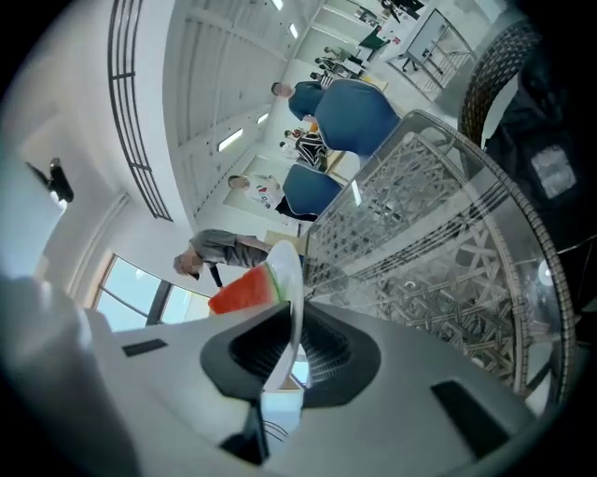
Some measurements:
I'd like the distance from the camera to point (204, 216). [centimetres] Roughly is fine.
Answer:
About 332 centimetres
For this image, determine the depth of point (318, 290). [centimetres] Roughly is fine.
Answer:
About 45 centimetres
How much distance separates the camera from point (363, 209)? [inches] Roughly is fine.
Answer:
About 14 inches
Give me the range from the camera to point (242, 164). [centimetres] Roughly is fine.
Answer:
About 478 centimetres
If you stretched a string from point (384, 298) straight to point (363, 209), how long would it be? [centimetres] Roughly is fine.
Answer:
About 24 centimetres
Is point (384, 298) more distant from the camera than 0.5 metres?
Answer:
No
